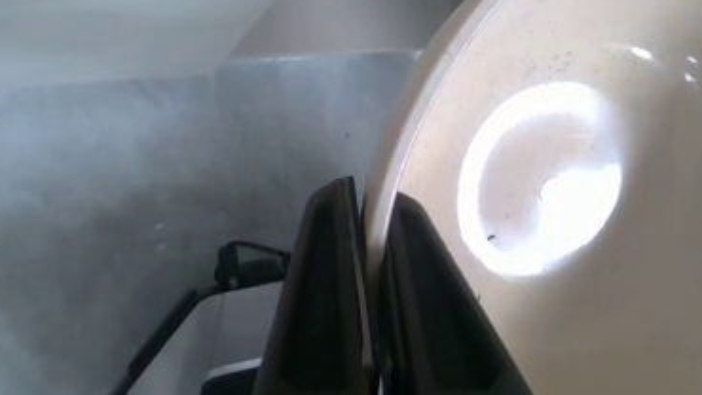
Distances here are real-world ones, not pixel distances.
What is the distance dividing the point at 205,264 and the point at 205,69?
295 mm

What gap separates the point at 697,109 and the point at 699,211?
0.028 m

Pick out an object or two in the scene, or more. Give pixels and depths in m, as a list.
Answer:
- bowl [663, 226]: 0.175 m

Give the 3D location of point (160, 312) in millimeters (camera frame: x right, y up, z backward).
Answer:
(-285, -171, -898)

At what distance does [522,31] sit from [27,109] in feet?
2.722

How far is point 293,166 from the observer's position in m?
0.973

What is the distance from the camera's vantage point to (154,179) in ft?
2.907

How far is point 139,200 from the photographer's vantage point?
0.879 m

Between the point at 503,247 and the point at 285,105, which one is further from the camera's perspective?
the point at 285,105

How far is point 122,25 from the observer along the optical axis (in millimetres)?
563

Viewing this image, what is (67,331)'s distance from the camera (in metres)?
0.849

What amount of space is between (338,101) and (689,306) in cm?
85.3

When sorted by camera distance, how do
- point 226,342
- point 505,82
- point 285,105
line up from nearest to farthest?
point 505,82 < point 226,342 < point 285,105

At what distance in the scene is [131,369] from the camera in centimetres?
69.6

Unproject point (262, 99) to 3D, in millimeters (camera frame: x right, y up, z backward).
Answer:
(-137, 149, -948)

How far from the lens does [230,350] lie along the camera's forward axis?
70.0 cm

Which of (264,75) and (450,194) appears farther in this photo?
(264,75)

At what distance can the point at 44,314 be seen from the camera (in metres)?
0.833
